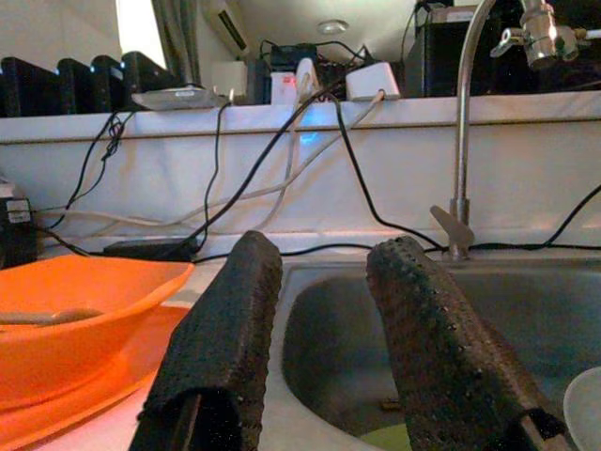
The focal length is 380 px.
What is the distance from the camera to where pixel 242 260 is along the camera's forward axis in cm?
8.4

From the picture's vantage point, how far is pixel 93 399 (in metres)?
0.22

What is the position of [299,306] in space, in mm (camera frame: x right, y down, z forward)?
(-1, 98, 428)

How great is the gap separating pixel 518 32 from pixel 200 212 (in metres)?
0.47

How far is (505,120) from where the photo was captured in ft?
1.77

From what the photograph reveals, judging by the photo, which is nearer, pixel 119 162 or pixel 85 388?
pixel 85 388

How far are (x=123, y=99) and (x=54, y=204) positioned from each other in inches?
8.28

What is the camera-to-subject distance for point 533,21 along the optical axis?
33.6 cm

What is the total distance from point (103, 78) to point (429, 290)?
2.336 feet

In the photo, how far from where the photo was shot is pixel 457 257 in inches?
20.93

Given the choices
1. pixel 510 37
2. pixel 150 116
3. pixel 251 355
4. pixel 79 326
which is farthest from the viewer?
pixel 150 116

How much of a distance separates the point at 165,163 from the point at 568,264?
60.0cm

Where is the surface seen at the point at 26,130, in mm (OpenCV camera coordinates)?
(-439, -145, 604)

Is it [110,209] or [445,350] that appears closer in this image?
[445,350]

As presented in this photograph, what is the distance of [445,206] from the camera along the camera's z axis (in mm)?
575

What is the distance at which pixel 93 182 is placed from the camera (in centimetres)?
61.7

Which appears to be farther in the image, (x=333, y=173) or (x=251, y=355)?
(x=333, y=173)

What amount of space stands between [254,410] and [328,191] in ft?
1.73

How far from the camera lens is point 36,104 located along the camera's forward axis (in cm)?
65.9

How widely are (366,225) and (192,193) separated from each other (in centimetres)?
28.2

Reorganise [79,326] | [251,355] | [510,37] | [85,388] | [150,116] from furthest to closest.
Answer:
[150,116]
[510,37]
[85,388]
[79,326]
[251,355]

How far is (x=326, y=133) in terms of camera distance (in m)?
0.57

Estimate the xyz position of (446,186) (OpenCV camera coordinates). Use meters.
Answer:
(0.222, -0.052, 0.570)
